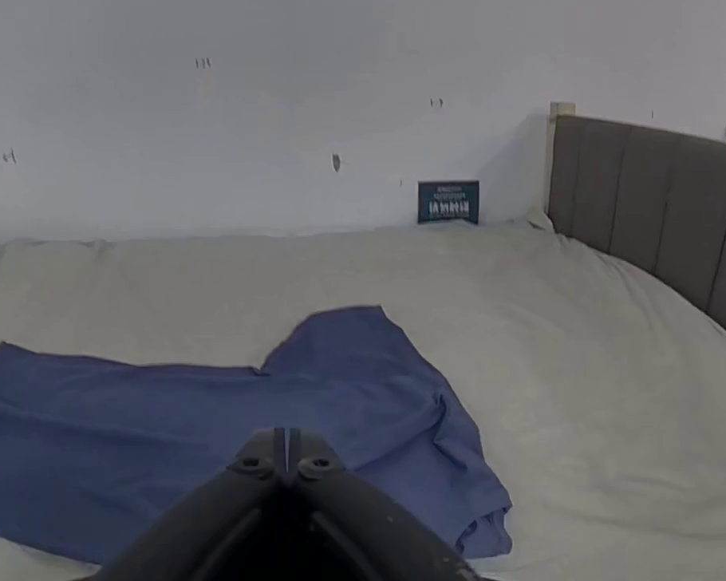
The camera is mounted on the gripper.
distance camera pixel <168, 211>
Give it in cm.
It's 115.2 cm away.
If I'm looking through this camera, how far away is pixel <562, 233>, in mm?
Roughly 1084 mm.
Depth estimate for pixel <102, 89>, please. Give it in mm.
I'd estimate 991 mm.
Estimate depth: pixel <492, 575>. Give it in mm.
Approximately 324 mm.
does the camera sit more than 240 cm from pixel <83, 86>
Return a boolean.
false
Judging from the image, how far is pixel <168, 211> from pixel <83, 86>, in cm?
Approximately 43.6 cm.
